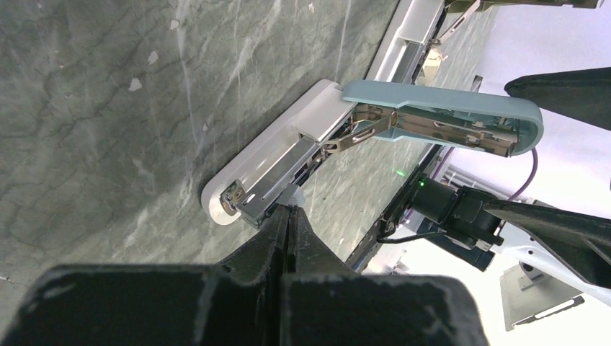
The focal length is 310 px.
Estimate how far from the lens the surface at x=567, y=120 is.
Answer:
Its depth is about 58.1cm.
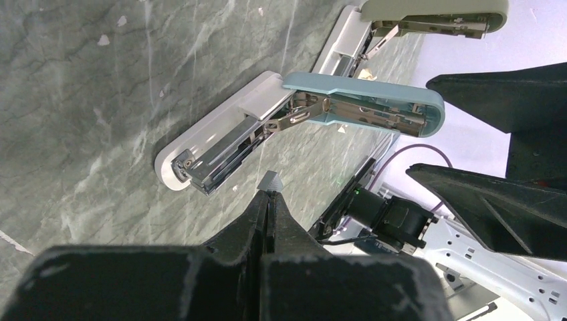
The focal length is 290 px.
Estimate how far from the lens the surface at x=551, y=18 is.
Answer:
Its depth is about 45.1cm.
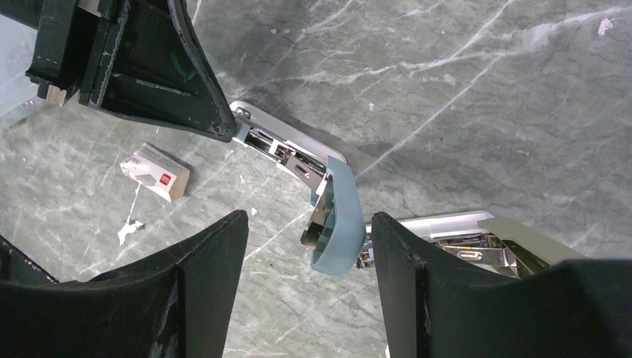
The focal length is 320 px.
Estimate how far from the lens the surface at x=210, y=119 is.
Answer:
Its depth is about 20.7cm.
